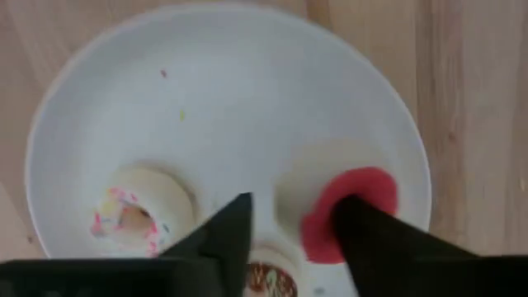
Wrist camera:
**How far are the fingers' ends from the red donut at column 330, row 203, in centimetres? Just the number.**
1.7

